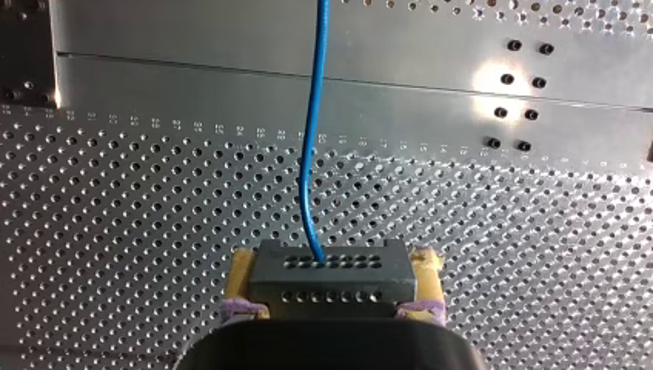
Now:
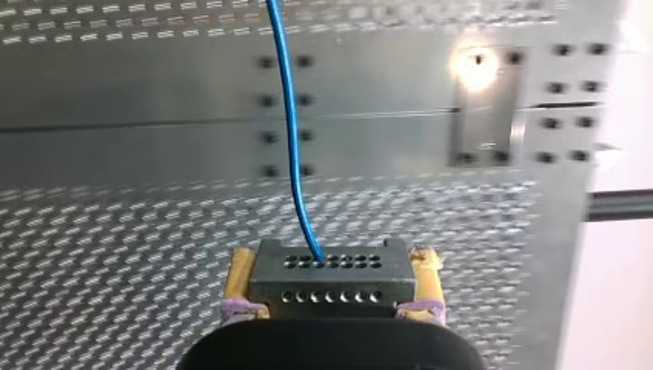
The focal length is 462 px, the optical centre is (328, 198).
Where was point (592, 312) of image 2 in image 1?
out of view
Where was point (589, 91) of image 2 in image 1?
out of view
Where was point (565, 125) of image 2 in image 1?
out of view
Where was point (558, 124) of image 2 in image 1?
out of view
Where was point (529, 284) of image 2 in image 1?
out of view
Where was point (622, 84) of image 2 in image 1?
out of view
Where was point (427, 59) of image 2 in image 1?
out of view
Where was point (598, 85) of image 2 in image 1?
out of view
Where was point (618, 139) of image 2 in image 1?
out of view
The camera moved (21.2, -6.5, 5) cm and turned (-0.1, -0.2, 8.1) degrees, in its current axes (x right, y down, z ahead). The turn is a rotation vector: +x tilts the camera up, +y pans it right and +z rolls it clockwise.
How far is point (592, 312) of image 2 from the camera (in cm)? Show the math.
Same point in image 1: out of view, so can't triangulate
Depth by eye ≈ 52.2 cm
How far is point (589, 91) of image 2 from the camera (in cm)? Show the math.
Same point in image 1: out of view, so can't triangulate
Depth by eye ≈ 40.0 cm
